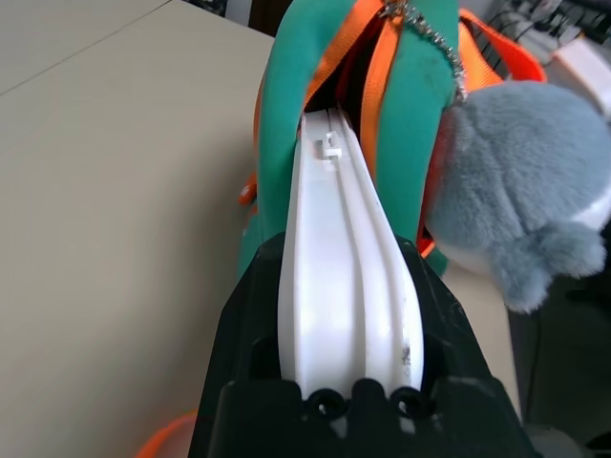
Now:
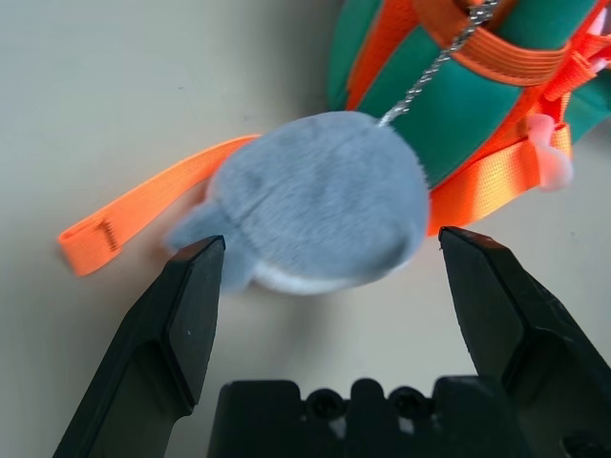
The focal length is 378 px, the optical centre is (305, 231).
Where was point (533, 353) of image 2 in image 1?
on the gripper
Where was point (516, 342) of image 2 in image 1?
on the gripper
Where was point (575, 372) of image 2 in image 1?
on the gripper
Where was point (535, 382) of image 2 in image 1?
on the gripper
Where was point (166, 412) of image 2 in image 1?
on the gripper
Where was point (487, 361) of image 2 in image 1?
on the gripper
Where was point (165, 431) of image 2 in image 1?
on the gripper
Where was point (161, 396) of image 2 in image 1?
on the gripper
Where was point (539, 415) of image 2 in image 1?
on the gripper
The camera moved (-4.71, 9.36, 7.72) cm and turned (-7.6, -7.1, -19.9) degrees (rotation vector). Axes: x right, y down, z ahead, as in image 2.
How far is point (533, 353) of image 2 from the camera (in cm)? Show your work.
In image 1: it moves with the camera, so can't triangulate
Depth by eye ≈ 7.8 cm
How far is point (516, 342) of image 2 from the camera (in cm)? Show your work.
In image 1: it moves with the camera, so can't triangulate
Depth by eye ≈ 7.9 cm
